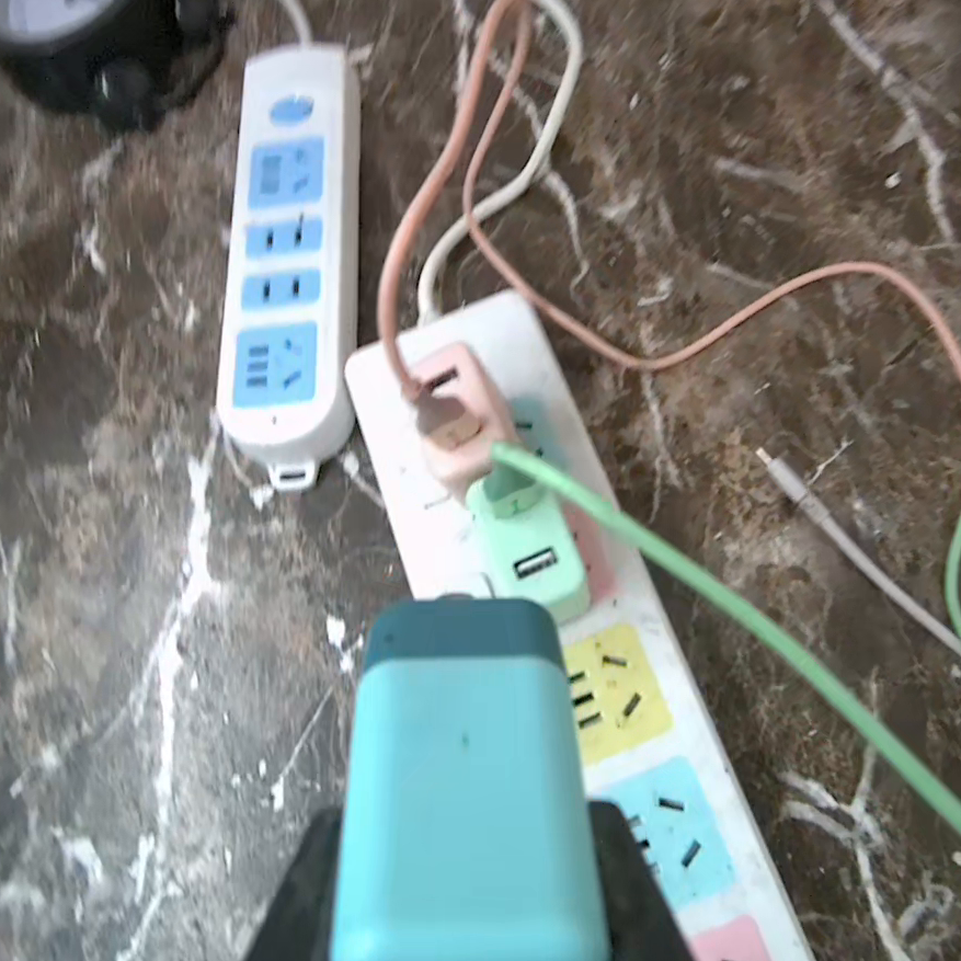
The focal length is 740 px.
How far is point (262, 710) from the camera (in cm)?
27.7
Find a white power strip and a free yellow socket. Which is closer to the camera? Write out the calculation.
White power strip: pixel (284, 407), depth: about 28.8 cm
Free yellow socket: pixel (619, 708), depth: about 23.6 cm
Depths: 23.6 < 28.8
Closer to the camera: free yellow socket
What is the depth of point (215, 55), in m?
0.40
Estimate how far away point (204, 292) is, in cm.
34.7
